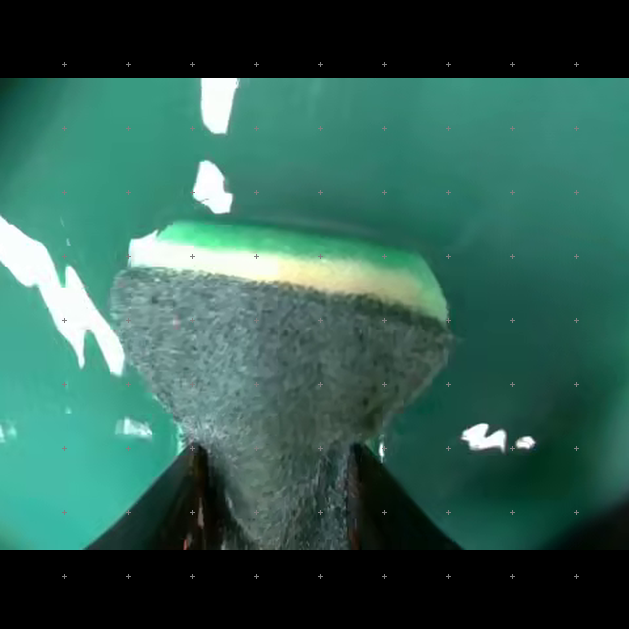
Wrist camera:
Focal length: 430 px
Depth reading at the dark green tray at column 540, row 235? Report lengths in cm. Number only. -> 9.1
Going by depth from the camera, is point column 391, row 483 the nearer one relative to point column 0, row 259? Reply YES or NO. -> YES
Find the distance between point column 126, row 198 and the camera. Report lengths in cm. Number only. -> 9.1
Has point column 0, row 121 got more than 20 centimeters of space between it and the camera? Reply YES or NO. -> NO
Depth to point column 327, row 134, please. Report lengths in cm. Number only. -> 8.6
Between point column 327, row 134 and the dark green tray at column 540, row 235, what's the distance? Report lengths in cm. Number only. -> 4.8
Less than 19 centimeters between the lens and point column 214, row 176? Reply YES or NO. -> YES
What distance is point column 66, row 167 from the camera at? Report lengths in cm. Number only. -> 8.9
